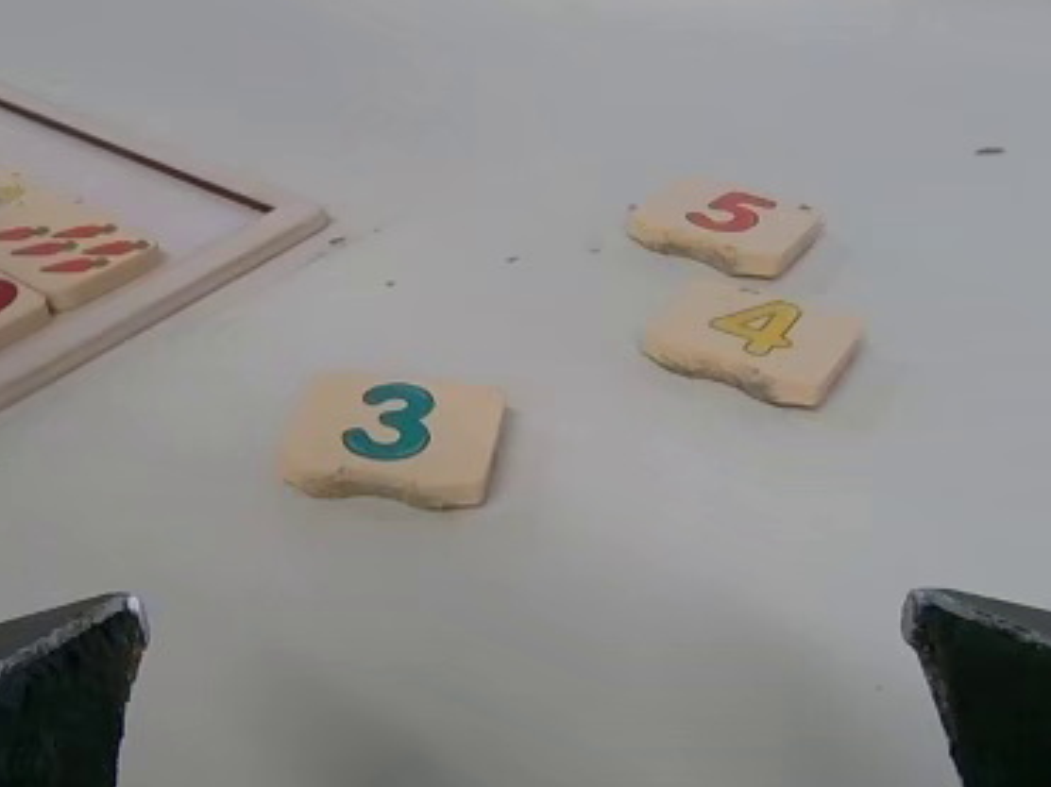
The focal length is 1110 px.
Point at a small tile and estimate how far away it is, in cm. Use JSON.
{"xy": [409, 440], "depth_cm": 18.7}
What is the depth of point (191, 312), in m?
0.223
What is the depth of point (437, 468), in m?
0.181
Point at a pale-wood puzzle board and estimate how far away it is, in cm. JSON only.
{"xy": [213, 225], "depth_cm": 24.9}
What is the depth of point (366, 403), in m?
0.195
